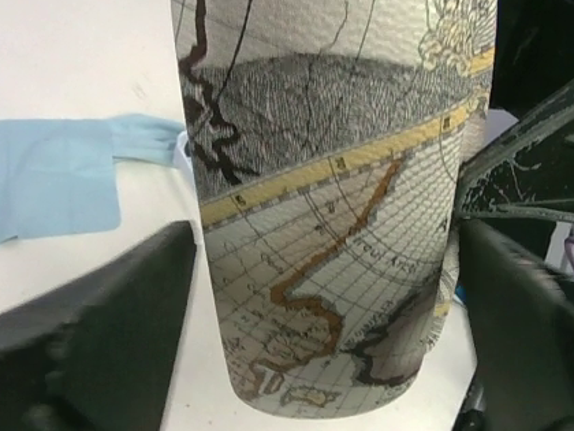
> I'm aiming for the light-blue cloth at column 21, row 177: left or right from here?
It's left for the light-blue cloth at column 21, row 177.
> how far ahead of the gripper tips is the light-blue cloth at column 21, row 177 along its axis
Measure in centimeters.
Close to 20.9 centimetres.
